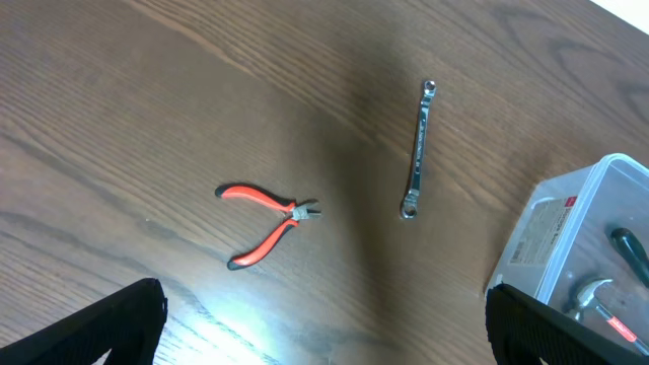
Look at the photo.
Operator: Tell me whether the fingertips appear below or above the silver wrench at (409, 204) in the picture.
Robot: The fingertips appear below the silver wrench at (409, 204) in the picture.
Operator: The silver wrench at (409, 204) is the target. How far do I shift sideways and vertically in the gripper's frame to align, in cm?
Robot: To line the gripper up with the silver wrench at (409, 204) in its own frame, it should move 9.3 cm to the right and 11.2 cm down.
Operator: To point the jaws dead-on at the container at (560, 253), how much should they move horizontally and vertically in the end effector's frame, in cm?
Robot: In the end effector's frame, pointing the fingers straight at the container at (560, 253) calls for a shift of 20.1 cm to the right and 10.6 cm down.
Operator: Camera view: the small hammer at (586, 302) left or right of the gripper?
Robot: I'd say right.
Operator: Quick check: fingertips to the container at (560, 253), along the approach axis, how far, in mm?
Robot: Looks like 154 mm.
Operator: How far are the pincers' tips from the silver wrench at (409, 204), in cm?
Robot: roughly 29.0 cm
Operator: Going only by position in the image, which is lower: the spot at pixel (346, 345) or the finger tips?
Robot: In the image, the spot at pixel (346, 345) appears lower than the finger tips.
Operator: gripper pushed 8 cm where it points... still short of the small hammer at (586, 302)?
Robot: Yes
